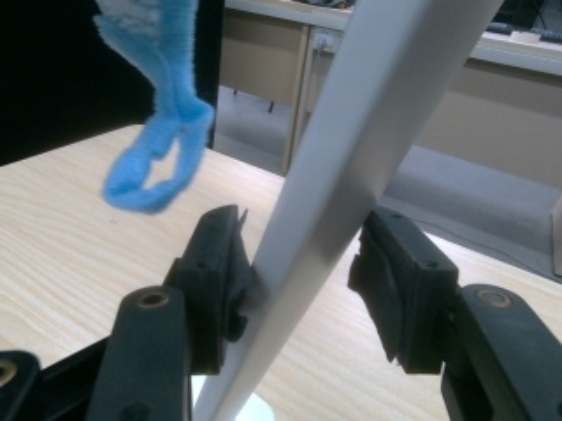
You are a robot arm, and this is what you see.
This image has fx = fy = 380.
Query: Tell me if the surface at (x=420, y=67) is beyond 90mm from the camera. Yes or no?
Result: No
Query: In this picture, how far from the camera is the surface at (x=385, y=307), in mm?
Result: 85mm
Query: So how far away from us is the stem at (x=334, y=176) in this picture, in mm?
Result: 65mm
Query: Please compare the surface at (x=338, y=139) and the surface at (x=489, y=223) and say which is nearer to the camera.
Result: The surface at (x=338, y=139)
